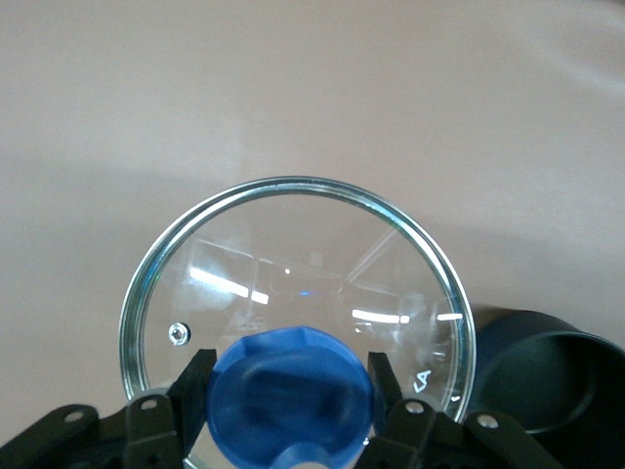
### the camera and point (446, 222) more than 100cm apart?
Nope

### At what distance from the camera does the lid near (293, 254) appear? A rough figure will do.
That's 43cm.

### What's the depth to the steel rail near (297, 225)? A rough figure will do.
This image doesn't seem to have a steel rail in it.

